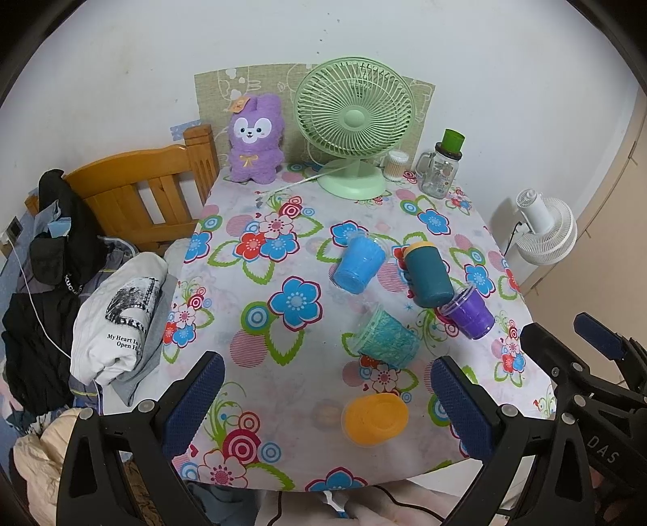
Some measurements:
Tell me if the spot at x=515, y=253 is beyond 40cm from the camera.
Yes.
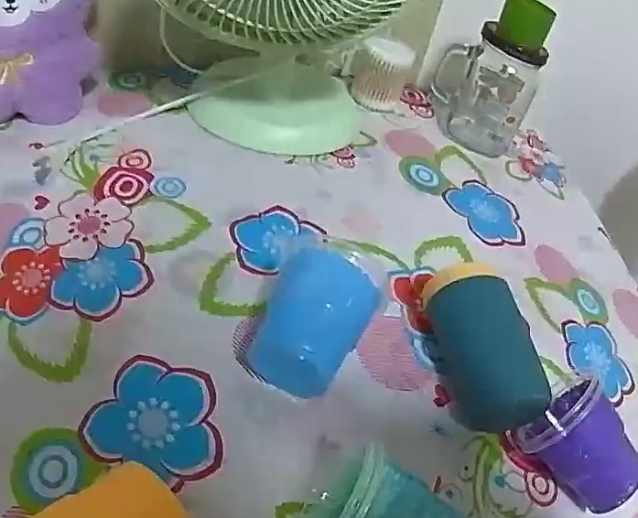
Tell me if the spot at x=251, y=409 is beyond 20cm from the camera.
Yes.
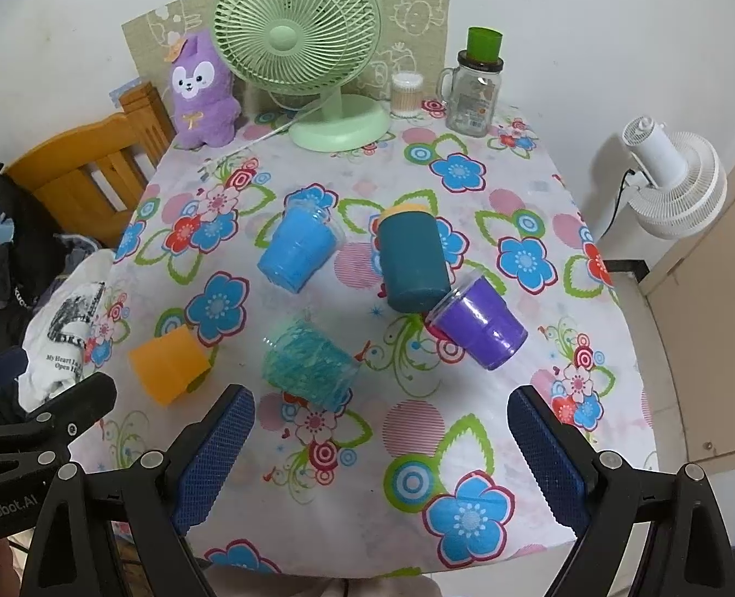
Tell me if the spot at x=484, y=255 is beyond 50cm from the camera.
No.
